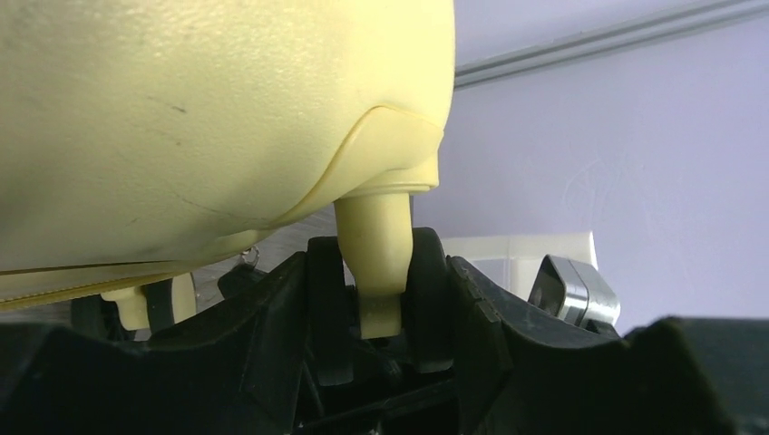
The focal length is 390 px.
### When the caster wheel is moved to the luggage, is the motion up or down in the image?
Up

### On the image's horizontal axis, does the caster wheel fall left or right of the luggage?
Right

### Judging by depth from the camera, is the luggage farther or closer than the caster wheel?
Closer

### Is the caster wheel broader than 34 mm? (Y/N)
N

